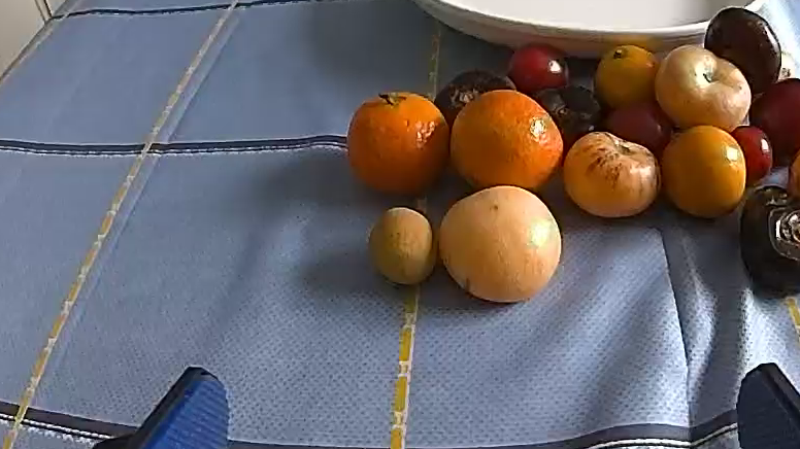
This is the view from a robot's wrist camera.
[request] If I stand where the camera is, which way do I move my hand to go from the dark brown fruit @ (x=736, y=32) to the pale round fruit @ (x=501, y=237), right or left?
[reply] left
[request] Tapping the dark brown fruit @ (x=736, y=32) on its left side as the camera sees it: will that move the dark brown fruit @ (x=736, y=32) away from the pale round fruit @ (x=501, y=237)?
[reply] yes
